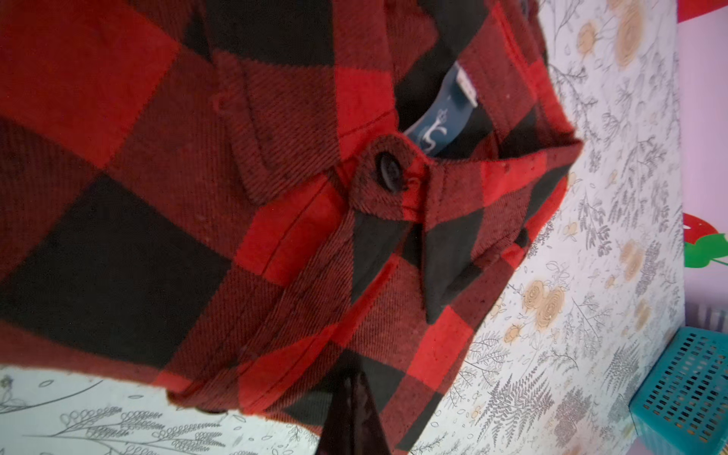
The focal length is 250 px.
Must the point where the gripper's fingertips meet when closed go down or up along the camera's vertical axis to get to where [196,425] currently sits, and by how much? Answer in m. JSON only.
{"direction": "down", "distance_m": 0.039}

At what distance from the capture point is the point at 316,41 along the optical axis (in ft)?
0.213

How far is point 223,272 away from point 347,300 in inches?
1.52

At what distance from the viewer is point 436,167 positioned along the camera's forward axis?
83 millimetres

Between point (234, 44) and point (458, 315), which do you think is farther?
point (458, 315)

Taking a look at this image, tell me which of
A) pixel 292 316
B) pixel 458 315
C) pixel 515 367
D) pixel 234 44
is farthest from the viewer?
pixel 515 367

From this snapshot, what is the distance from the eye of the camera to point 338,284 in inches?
3.25

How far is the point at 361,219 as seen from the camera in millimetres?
79

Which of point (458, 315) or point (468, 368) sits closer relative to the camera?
point (458, 315)

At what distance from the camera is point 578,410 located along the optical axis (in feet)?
1.238

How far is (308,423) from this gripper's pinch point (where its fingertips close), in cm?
2.3

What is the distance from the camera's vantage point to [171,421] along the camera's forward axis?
12.4 cm

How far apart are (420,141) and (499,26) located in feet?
0.157

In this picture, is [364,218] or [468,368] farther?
[468,368]

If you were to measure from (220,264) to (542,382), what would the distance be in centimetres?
37.4

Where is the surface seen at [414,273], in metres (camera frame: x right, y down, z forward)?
(0.023, 0.013, 0.097)

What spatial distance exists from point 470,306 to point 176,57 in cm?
13.9

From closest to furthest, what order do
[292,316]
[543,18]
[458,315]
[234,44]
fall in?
[234,44] → [292,316] → [458,315] → [543,18]

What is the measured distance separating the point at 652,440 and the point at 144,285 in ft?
2.947

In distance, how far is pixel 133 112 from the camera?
0.060 metres

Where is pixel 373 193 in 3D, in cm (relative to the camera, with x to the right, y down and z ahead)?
(0.6, -1.2, 7.8)

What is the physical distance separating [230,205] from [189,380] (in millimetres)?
53

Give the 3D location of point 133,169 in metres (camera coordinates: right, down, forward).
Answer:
(-0.054, -0.016, 0.062)

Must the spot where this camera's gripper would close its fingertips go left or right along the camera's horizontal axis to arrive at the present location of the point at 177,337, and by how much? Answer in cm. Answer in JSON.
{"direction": "left", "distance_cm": 5.0}

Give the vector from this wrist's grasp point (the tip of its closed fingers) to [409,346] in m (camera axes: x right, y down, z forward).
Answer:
(0.024, -0.007, 0.014)

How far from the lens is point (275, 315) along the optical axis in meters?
0.080

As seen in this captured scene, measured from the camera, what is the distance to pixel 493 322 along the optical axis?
0.719 ft
